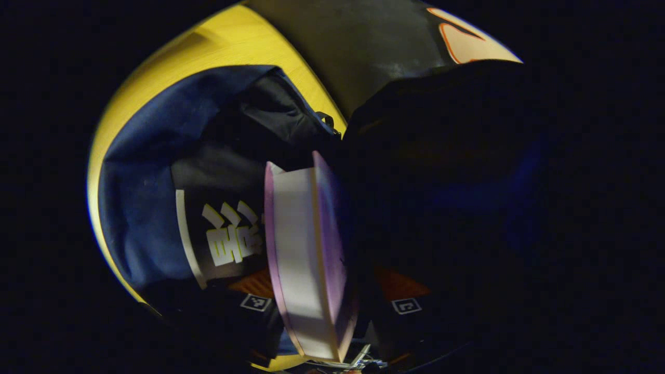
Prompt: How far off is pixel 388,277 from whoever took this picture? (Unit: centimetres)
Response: About 9.7 cm

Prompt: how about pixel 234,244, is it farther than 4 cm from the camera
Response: Yes

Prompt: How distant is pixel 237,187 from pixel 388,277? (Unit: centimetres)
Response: About 13.4 cm

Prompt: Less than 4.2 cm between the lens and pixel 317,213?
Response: No

